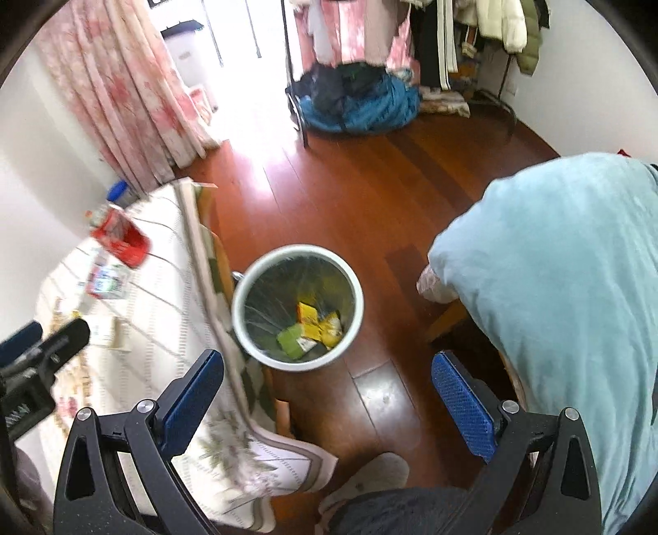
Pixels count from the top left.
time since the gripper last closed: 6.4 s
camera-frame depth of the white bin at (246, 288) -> About 473 millimeters from the camera.
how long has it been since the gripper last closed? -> it's been 6.4 s since the gripper last closed.
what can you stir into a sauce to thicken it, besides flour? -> a cornstarch slurry
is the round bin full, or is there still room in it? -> there's still plenty of room, with just a few yellow and green bits of rubbish at the bottom.
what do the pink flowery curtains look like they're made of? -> fabric
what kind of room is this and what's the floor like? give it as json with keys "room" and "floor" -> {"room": "a lived-in room in a home, with clothes hanging on a rack", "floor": "shiny reddish-brown wood planks"}
